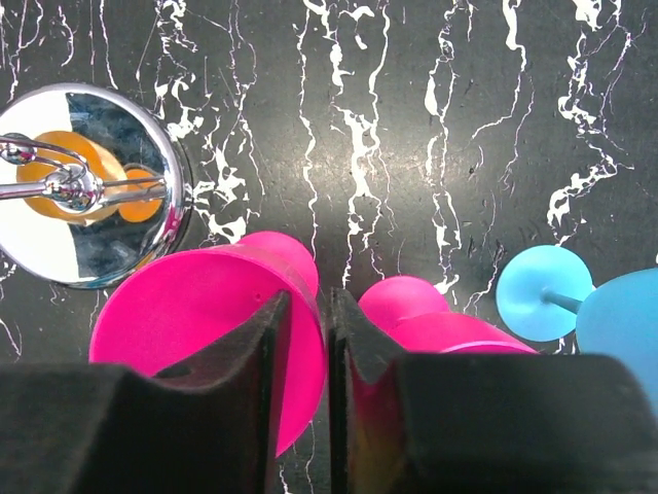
(1) Which is at less depth: the point at (521, 409) or the point at (598, 96)? Use a full sentence.
Solution: Between the point at (521, 409) and the point at (598, 96), the one closer to the camera is the point at (521, 409).
(2) The point at (536, 396) or the point at (98, 140), farther from camera? Use a full sentence.
Solution: When the point at (536, 396) and the point at (98, 140) are compared by camera distance, the farther is the point at (98, 140).
(3) How far off is the point at (159, 30) from whoever took this picture? Use a full sentence.
Solution: The point at (159, 30) sits 11.1 inches from the camera.
(4) How far is it from the point at (598, 96) over to the point at (536, 396)? Use a full sentence.
Solution: The segment joining the point at (598, 96) and the point at (536, 396) has a length of 13.4 inches.
(5) Where along the depth axis is the point at (68, 316), counting from the camera? Use a full sentence.
Solution: Measured from the camera, the point at (68, 316) is 11.9 inches away.
(6) Where along the depth axis is the point at (468, 98), counting from the camera? Use a full sentence.
Solution: In this image, the depth of the point at (468, 98) is roughly 11.5 inches.
